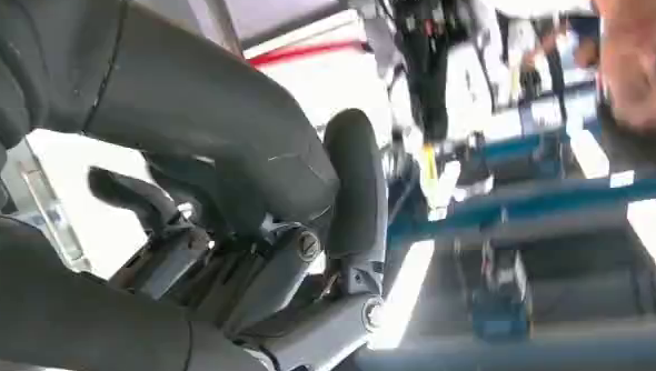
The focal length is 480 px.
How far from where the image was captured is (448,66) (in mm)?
1983

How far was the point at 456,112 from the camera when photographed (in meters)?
2.024

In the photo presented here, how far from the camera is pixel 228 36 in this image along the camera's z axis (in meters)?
1.969

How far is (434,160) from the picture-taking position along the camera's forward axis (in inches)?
85.33

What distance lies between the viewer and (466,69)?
2.022 meters
